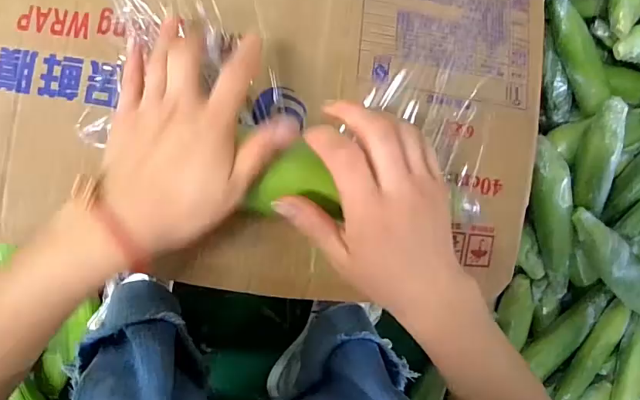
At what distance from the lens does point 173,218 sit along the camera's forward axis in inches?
10.04

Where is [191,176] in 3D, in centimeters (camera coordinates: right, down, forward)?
(-7.2, -1.2, 25.9)

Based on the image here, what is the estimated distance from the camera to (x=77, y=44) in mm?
310

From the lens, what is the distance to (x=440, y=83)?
381 millimetres

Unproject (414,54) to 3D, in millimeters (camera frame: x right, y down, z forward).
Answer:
(81, -115, 373)

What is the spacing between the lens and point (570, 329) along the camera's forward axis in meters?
0.655

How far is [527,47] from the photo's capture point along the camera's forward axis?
0.400m

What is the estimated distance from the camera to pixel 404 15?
0.366 metres

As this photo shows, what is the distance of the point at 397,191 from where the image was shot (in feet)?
0.885

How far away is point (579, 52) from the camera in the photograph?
56.5 cm

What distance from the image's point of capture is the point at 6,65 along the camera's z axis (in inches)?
11.59

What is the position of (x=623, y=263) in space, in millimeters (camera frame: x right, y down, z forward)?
(420, 104, 553)
